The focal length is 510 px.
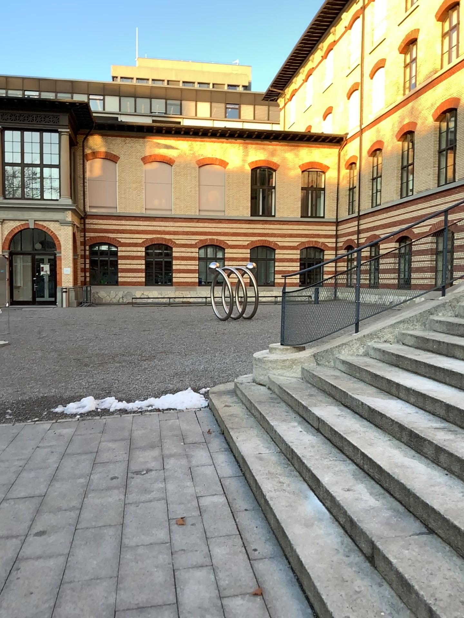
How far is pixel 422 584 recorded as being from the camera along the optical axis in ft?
7.18

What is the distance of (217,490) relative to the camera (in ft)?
12.5

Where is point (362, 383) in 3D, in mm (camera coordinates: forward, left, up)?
(4789, -1227, -763)

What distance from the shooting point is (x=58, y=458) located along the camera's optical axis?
433cm

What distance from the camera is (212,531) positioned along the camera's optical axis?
3.22 meters

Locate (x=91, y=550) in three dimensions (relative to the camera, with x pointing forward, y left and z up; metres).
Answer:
(3.05, 0.83, -1.48)

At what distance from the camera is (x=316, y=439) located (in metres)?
4.00

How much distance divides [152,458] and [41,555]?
1442 millimetres

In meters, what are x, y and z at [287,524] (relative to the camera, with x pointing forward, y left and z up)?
(3.04, -0.34, -1.32)

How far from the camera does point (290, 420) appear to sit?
15.0 feet

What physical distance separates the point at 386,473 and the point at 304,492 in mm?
598

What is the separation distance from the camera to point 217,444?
4.69 metres

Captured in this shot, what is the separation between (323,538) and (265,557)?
356mm

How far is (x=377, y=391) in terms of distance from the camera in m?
4.49

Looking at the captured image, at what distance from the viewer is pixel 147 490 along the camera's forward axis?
388 centimetres

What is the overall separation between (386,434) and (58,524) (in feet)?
7.60
